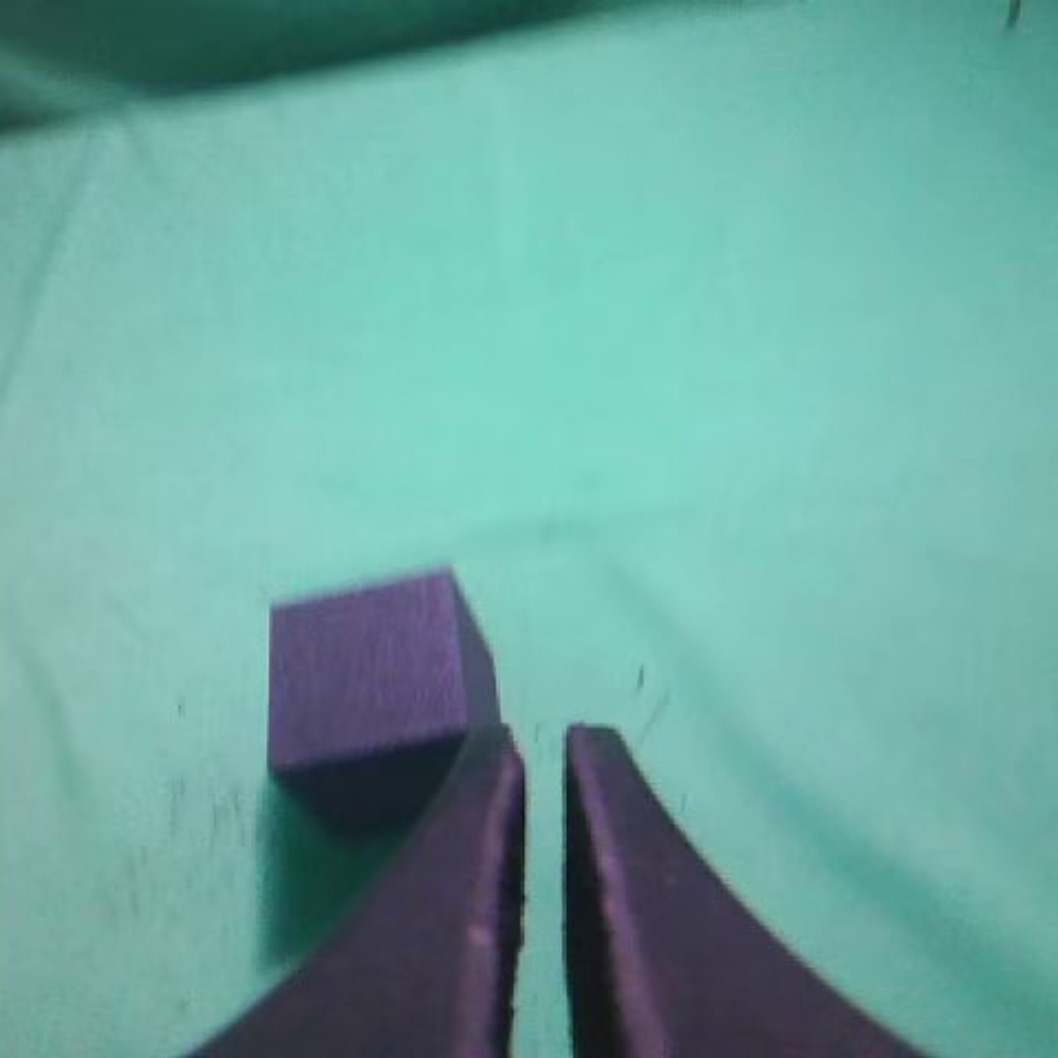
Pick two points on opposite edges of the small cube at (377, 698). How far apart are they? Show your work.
True size ≈ 7.0 cm
Opposite edges: (354, 591), (404, 824)
Size in the image = √((404 - 354)² + (824 - 591)²) = 238 px
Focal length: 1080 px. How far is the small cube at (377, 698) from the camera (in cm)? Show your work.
Distance = focal length · true size / size in the image = 1080 · 7.0 / 238 = 31.8 cm
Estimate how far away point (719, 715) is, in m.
0.335
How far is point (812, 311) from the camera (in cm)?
44.5
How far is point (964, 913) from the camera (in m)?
0.287
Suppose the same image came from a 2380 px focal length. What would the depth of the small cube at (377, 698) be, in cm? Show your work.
Distance = focal length · true size / size in the image = 2380 · 7.0 / 238 = 70.0 cm
